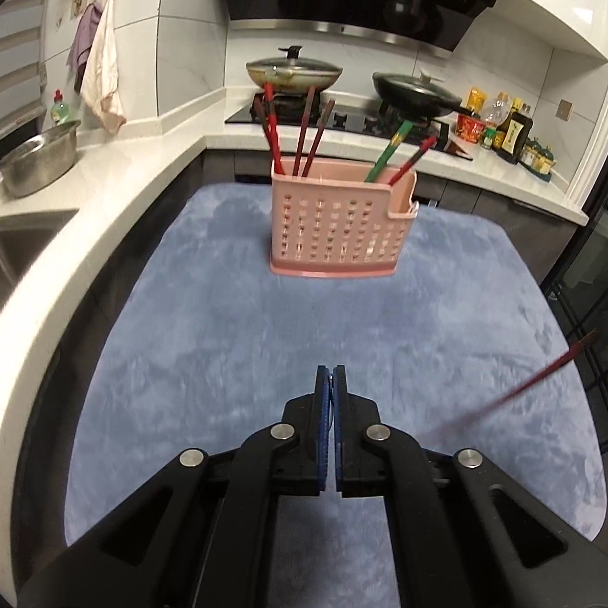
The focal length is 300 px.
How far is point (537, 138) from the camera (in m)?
0.94
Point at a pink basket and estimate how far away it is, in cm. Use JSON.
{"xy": [336, 224], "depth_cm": 35.3}
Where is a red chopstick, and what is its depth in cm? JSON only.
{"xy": [430, 142], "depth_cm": 27.9}
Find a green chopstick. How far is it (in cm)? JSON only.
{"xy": [406, 127], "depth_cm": 32.3}
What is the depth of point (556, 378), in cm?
34.5
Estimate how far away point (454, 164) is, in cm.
72.0
